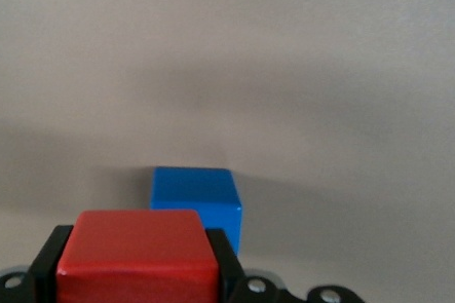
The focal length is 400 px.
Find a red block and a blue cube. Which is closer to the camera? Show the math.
Red block: pixel (137, 274), depth ≈ 12.0 cm
Blue cube: pixel (204, 190), depth ≈ 22.6 cm
Depths: 12.0 < 22.6
Closer: red block
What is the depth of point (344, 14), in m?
0.232
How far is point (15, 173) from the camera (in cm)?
25.7
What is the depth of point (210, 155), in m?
0.253
